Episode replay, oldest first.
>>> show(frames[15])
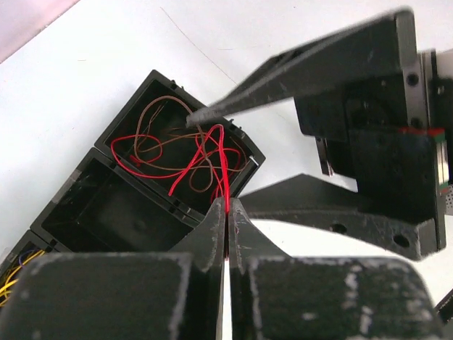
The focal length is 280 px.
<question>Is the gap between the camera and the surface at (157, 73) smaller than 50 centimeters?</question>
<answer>Yes.</answer>
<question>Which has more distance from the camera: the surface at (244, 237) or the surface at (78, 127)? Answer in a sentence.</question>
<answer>Depth comparison of the surface at (78, 127) and the surface at (244, 237): the farther is the surface at (78, 127).</answer>
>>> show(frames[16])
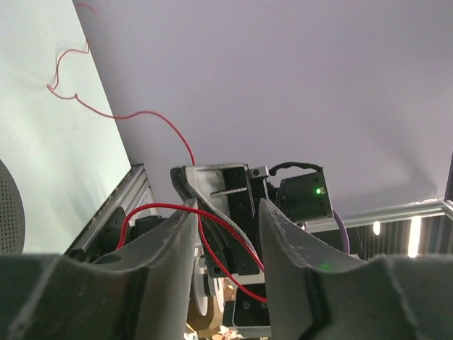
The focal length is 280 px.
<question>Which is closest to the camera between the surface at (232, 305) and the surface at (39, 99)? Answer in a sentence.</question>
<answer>In the depth comparison of the surface at (232, 305) and the surface at (39, 99), the closer one is the surface at (232, 305).</answer>
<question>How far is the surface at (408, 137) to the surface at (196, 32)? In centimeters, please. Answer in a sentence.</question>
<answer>The Euclidean distance from the surface at (408, 137) to the surface at (196, 32) measures 66.3 centimeters.</answer>
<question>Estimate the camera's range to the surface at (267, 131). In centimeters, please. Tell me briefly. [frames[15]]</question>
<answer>The scene depth at the surface at (267, 131) is 42.5 centimeters.</answer>
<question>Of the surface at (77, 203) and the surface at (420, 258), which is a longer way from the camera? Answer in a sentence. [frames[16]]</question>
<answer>Measured from the camera, the farther of the surface at (77, 203) and the surface at (420, 258) is the surface at (77, 203).</answer>
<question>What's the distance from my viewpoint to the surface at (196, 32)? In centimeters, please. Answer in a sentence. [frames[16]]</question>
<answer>From the lens, the surface at (196, 32) is about 70.9 centimeters away.</answer>
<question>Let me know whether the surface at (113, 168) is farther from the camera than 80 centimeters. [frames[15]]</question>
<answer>No.</answer>
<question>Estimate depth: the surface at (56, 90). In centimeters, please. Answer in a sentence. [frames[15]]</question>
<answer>From the lens, the surface at (56, 90) is about 43.2 centimeters away.</answer>
